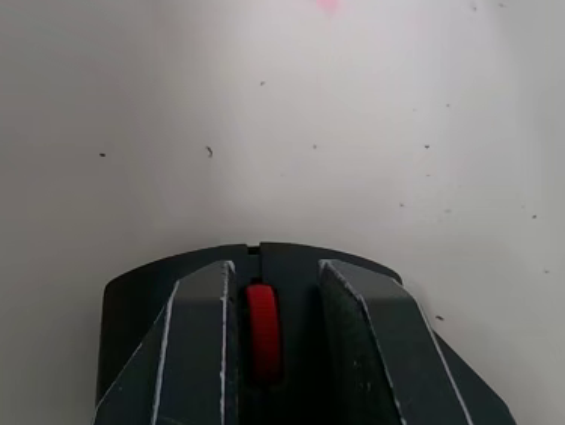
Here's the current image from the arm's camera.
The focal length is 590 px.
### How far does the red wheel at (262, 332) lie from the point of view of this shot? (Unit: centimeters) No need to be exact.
Roughly 9 cm from the viewpoint.

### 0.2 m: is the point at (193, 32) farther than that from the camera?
No.

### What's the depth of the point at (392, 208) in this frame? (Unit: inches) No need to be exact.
Depth: 5 in.

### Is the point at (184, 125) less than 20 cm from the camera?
Yes.

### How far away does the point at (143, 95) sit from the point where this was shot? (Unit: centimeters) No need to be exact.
Approximately 13 cm.

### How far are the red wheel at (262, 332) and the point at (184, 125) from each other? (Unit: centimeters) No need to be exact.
That's roughly 6 cm.

